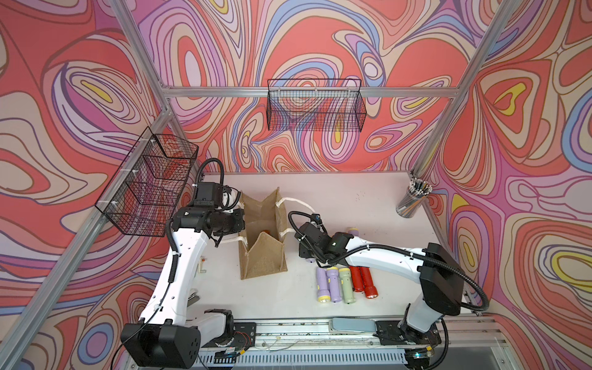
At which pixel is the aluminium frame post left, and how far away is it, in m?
(170, 107), 0.946 m
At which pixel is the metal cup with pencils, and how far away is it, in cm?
(417, 190), 92.0 cm
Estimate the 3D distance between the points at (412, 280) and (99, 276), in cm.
82.1
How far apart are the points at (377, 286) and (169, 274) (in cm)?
71.0
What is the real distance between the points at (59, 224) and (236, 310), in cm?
57.2
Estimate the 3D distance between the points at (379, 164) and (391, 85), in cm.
43.4
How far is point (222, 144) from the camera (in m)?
1.12
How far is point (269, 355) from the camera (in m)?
0.71
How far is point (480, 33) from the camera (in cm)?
77.4
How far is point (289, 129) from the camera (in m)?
1.07
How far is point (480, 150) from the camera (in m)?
0.82
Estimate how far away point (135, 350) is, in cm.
38.1
